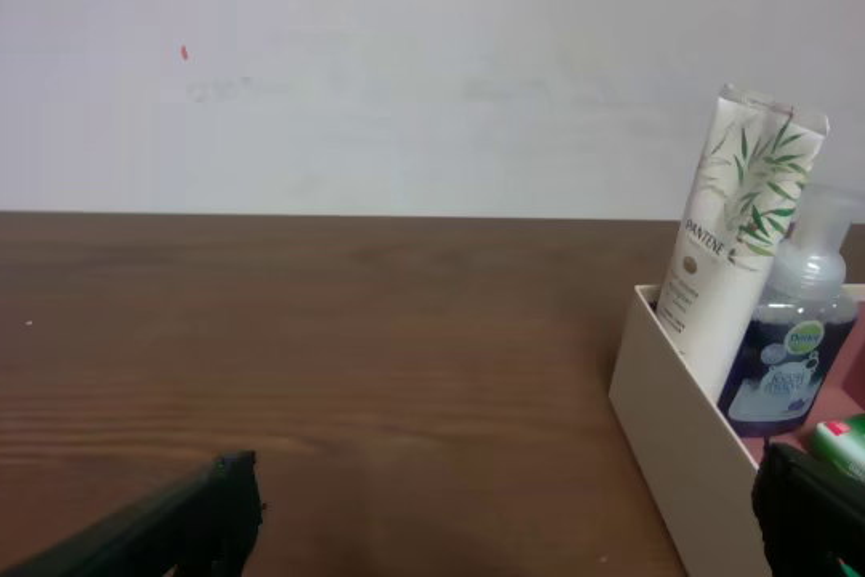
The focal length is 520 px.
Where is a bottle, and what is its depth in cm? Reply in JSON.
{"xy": [804, 313], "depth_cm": 29.5}
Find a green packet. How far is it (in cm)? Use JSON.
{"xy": [862, 443], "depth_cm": 30.5}
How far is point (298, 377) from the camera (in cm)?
36.4
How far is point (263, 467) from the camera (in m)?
0.297
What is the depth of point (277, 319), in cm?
42.0
